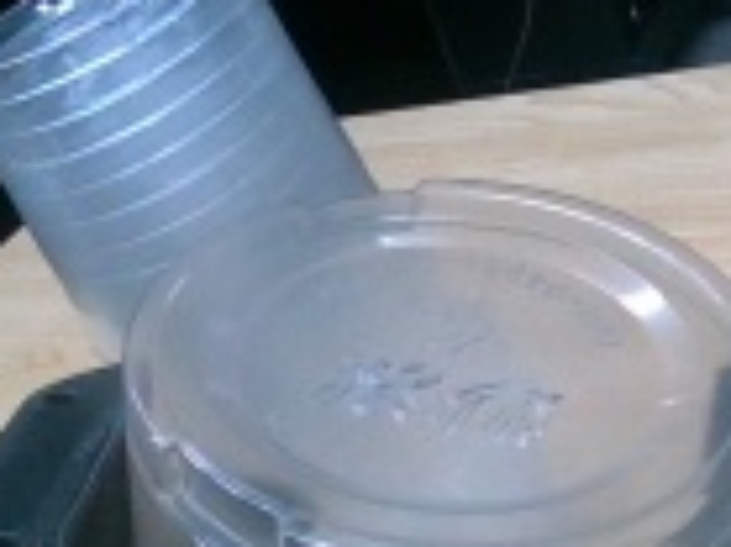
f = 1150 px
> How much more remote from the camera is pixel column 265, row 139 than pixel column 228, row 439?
10.2 centimeters
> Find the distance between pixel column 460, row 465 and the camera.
7.7 centimeters
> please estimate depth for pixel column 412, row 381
8.5 centimeters
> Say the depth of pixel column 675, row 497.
7.5 centimeters
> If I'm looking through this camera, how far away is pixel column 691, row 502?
7.6 centimeters
